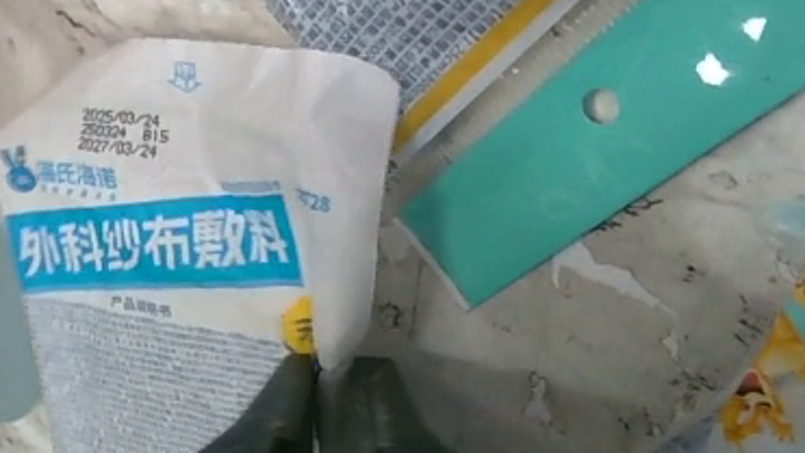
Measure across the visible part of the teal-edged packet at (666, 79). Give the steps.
Real span ≈ 1.9 cm
Edges: (620, 20), (716, 144)
Span in the image = √((716 − 620)² + (144 − 20)²) = 157 px
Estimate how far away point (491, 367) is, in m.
0.139
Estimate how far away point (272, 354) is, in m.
0.148
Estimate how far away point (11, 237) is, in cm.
17.5
